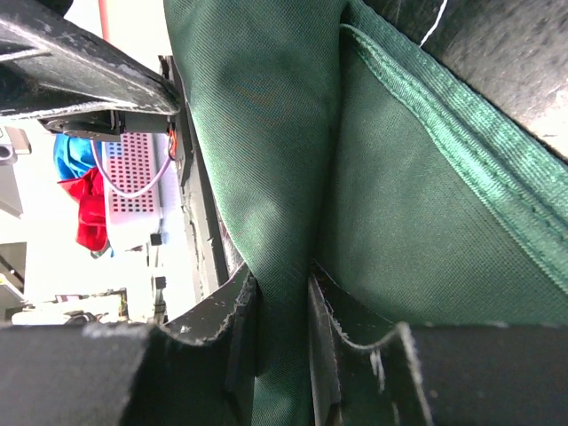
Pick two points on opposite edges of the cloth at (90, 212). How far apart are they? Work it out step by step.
Actual size ≈ 15.7 cm
Edges: (79, 178), (102, 250)
Size in the image = √((102 − 79)² + (250 − 178)²) = 76 px
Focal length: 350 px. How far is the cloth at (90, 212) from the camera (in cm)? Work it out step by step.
Distance = focal length × actual size / size in the image = 350 × 15.7 / 76 = 72.3 cm
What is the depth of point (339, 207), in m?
0.129
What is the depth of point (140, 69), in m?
0.095
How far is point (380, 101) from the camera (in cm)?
10.6
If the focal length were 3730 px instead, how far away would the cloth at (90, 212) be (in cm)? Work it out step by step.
Distance = focal length × actual size / size in the image = 3730 × 15.7 / 76 = 770.5 cm
